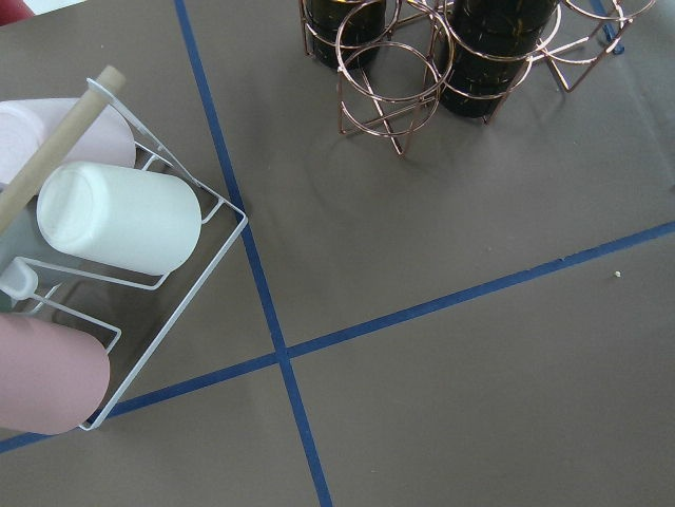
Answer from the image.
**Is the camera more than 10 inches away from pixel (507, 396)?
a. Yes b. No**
a

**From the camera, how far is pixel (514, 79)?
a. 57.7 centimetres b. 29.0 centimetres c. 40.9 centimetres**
c

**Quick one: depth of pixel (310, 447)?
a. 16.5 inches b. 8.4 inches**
a

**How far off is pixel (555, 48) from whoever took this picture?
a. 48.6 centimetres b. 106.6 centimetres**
a

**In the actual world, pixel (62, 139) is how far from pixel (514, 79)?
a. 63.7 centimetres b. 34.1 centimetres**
b

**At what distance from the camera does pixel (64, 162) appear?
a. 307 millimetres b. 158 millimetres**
a

